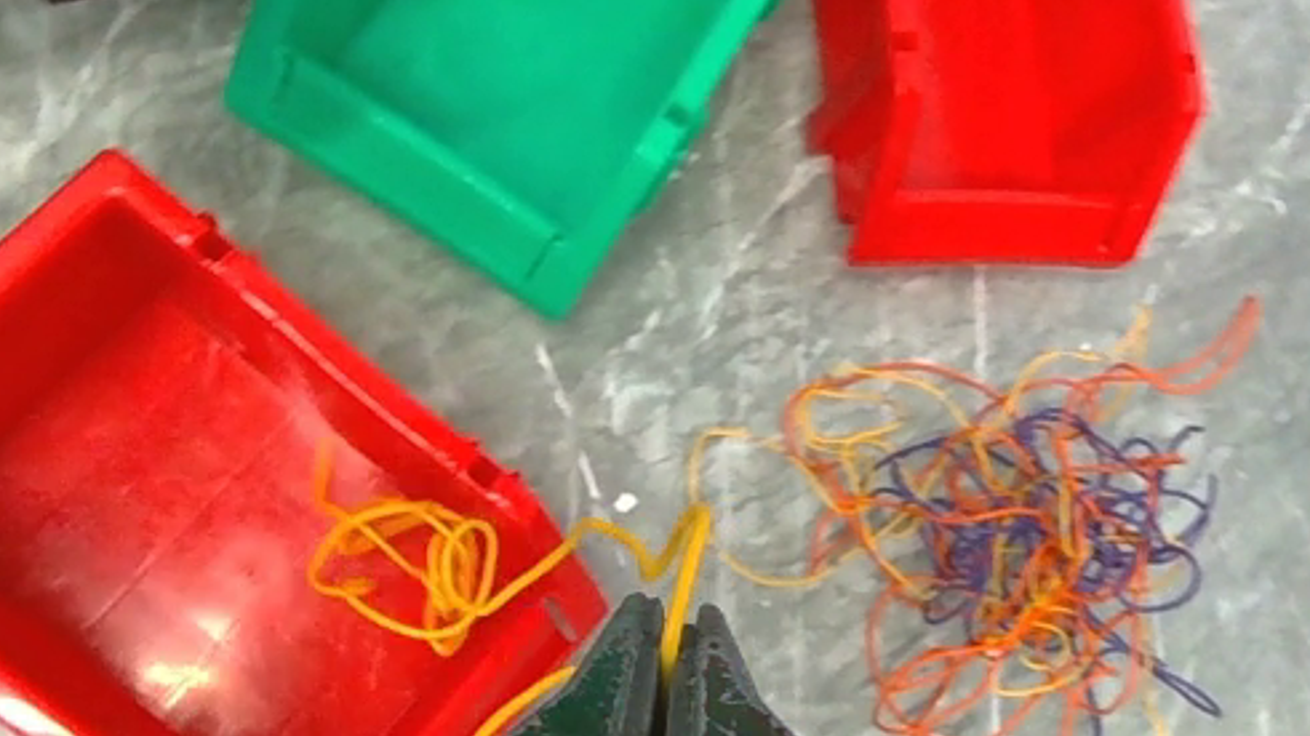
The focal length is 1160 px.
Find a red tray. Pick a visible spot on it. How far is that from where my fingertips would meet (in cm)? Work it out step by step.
Where the fingertips would meet: pixel (680, 622), depth ≈ 14.9 cm
Red tray: pixel (36, 492), depth ≈ 33.5 cm
Forward = object depth - fingertip depth = 33.5 - 14.9 = 18.6 cm
Right of the fingertips ≈ -19.7 cm
Down from the fingertips ≈ -1.6 cm
Straight-line distance = √(forward² + right² + down²) = √(18.6² + (-19.7)² + (-1.6)²) = 27.1 cm
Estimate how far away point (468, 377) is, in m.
0.384
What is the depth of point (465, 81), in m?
0.396
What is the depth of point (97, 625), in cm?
33.6
